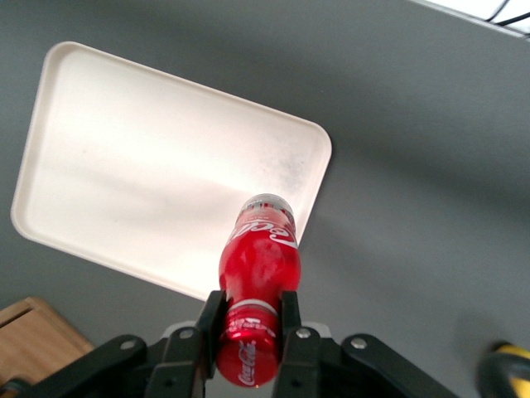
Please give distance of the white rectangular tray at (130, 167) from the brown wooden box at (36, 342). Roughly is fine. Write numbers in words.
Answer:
two hundred fifty-seven millimetres
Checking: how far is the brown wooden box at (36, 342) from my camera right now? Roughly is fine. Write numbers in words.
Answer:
four hundred eleven millimetres
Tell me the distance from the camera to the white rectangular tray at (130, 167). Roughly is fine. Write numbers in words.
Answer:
four hundred twenty-four millimetres
